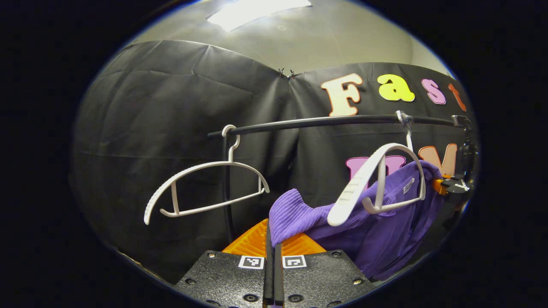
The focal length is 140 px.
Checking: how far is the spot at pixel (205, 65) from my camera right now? 43.0 centimeters
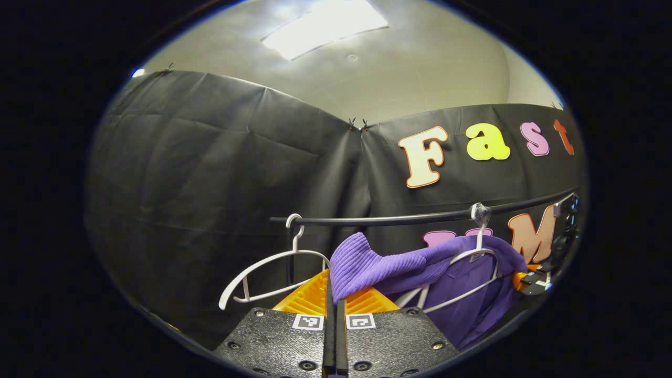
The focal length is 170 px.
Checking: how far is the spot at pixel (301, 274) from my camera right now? 51.2 centimeters
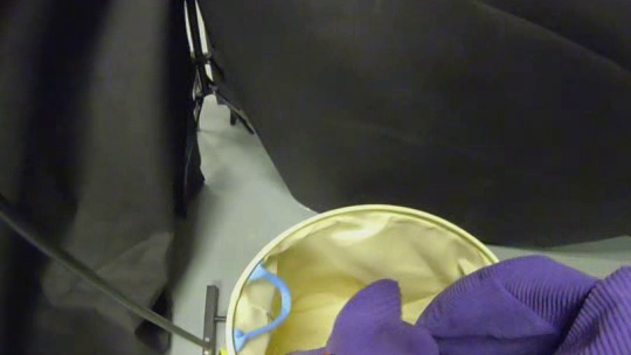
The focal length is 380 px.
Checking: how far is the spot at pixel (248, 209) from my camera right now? 76.3 centimeters
